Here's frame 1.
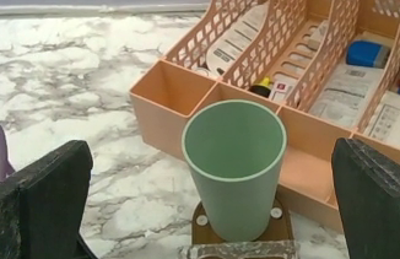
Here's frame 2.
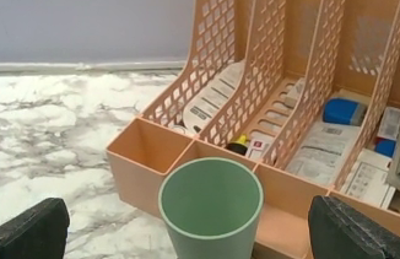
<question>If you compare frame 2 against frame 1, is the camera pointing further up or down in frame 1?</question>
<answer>down</answer>
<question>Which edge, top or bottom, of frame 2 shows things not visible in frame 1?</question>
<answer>top</answer>
